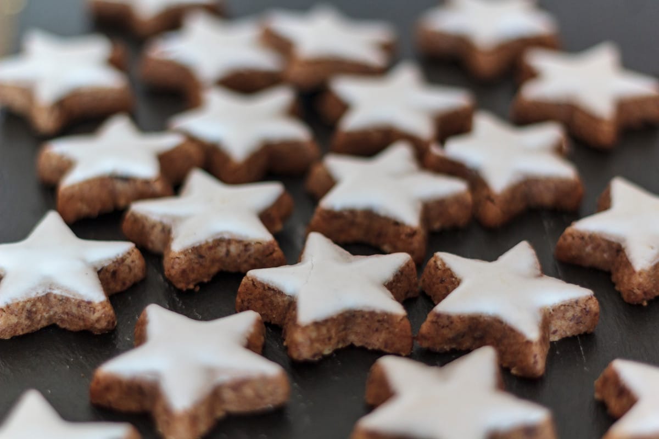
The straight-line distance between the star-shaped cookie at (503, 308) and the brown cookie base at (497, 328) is 6 mm.
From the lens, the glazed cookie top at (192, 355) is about 318 mm away.
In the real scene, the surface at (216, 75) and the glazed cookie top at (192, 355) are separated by 139 mm, point to point.
